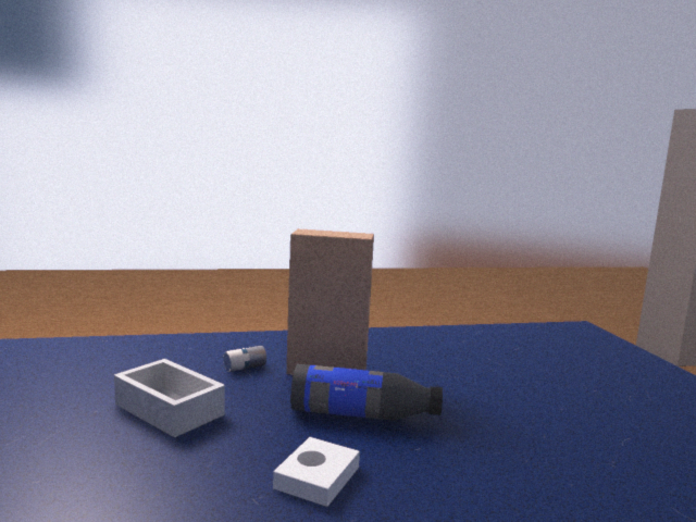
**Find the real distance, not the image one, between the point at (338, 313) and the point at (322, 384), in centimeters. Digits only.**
12

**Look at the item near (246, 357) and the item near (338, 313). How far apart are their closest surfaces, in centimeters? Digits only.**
3

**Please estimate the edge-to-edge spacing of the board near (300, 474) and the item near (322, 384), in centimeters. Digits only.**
6

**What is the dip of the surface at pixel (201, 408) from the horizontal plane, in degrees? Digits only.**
90

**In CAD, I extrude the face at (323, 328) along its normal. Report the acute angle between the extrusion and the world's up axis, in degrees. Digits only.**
90

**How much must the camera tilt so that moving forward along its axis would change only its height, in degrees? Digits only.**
78

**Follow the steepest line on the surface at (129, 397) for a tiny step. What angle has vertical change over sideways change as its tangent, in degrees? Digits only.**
90

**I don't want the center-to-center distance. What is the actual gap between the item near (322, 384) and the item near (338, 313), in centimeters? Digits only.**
6

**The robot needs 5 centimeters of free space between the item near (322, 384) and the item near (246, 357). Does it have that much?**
Yes

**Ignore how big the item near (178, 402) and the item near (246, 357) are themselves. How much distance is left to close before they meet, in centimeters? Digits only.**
8

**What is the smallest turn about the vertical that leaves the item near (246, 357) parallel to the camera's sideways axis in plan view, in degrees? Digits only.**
34

